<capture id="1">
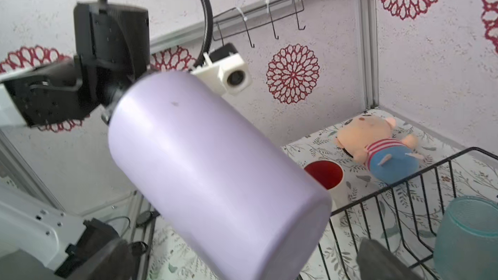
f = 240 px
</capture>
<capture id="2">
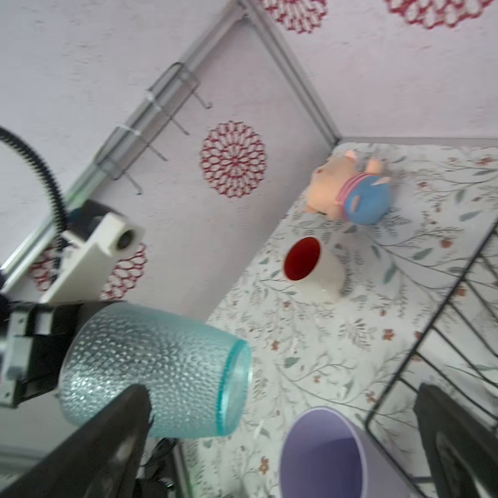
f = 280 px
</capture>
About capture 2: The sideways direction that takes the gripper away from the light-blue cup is right.
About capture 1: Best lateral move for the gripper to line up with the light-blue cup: right.
